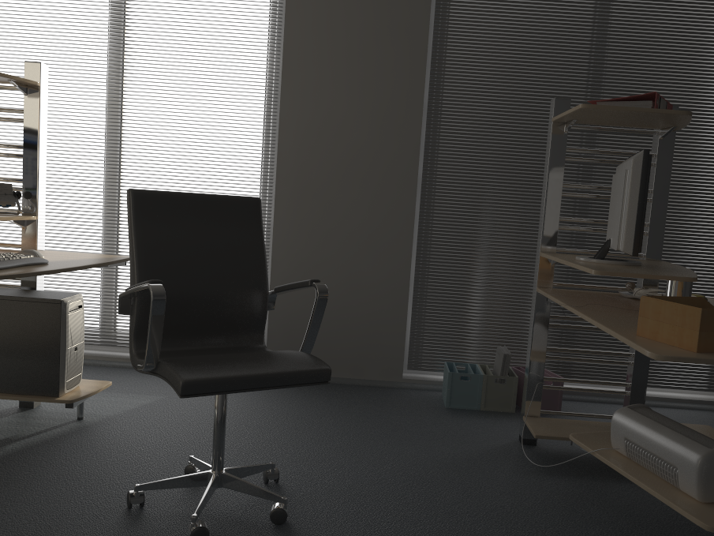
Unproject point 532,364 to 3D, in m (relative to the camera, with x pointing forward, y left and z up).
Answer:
(3.15, -0.79, -0.44)

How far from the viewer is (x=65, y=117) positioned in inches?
164

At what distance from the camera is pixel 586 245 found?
13.1ft

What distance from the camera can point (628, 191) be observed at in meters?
2.45

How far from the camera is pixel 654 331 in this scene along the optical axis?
194 cm

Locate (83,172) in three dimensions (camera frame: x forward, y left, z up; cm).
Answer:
(408, 158, 55)

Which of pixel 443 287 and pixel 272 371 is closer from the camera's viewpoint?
pixel 272 371

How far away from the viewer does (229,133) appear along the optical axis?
13.2ft

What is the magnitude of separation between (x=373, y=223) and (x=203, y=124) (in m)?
1.13

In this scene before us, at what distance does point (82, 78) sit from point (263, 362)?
2769mm

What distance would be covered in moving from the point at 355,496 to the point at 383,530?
266mm

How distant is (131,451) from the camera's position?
2810 millimetres

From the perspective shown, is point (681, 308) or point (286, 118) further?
point (286, 118)

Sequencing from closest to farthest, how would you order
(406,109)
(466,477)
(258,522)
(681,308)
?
(681,308) → (258,522) → (466,477) → (406,109)

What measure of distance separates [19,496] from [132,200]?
1.06 m

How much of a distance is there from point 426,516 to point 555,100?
5.97ft

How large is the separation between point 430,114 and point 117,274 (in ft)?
6.71

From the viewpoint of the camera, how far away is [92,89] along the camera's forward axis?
415 centimetres

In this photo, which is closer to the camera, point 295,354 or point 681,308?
point 681,308

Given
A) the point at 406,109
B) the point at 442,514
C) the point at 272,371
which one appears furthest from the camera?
the point at 406,109

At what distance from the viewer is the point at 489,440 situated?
10.5 ft

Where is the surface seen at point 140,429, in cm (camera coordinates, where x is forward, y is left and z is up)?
(308, 95, -71)

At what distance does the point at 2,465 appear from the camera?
102 inches
